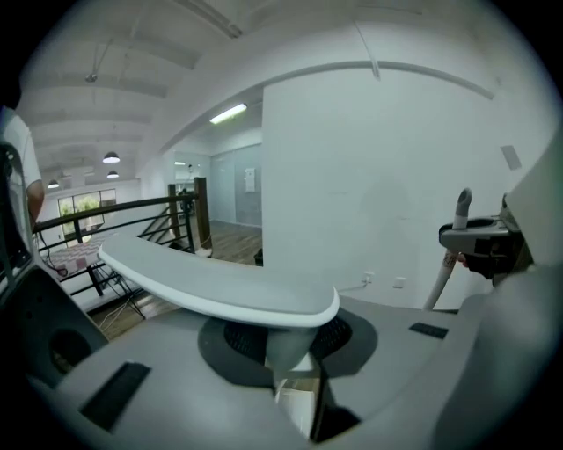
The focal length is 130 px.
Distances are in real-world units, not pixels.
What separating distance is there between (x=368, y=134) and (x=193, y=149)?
14.754ft

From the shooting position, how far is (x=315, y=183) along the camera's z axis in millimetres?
992

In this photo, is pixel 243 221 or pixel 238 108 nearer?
pixel 238 108

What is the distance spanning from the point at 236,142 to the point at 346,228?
379.3cm

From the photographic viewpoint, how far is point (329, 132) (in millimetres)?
847

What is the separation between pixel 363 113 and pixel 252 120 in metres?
3.270

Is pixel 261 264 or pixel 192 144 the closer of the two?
pixel 261 264

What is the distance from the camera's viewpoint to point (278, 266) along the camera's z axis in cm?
133.4

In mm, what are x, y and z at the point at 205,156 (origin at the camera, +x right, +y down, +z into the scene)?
(-2546, -2237, 3696)

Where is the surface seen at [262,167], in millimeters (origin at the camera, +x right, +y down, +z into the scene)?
(-192, -534, 1158)

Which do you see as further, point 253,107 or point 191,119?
point 253,107

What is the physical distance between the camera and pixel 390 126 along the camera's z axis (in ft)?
2.113

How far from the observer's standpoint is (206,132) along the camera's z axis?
3.326m

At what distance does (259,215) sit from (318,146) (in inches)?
111.47

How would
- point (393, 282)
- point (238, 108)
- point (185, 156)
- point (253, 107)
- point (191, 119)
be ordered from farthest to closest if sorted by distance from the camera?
1. point (185, 156)
2. point (253, 107)
3. point (238, 108)
4. point (191, 119)
5. point (393, 282)

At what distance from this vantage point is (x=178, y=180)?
3128 mm

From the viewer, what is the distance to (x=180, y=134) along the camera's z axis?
1742 mm

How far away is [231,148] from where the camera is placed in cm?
339.0

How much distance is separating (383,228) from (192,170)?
4.688 m

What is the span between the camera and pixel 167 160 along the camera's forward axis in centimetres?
271.2

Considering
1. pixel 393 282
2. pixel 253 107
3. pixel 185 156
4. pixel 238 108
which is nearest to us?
pixel 393 282

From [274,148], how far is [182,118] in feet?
6.469

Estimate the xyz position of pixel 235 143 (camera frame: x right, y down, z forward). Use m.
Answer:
(-1.368, -2.326, 3.314)
